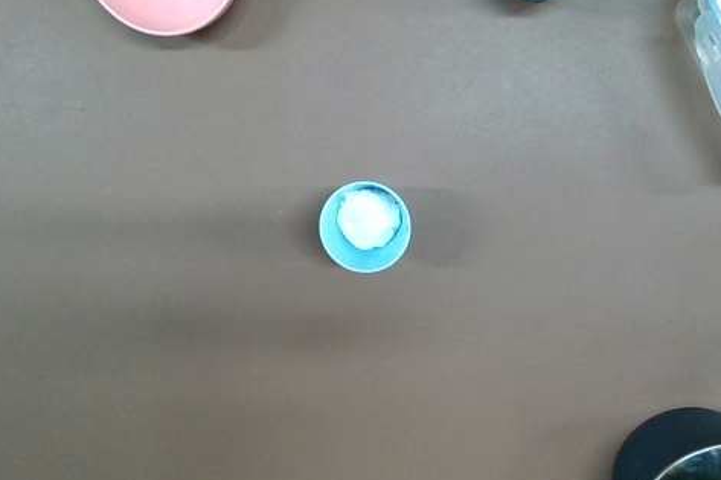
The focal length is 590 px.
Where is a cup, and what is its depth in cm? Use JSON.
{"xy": [365, 218], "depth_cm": 54.8}
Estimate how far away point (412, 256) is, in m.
0.581
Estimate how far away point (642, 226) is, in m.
0.569
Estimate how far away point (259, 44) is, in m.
0.534
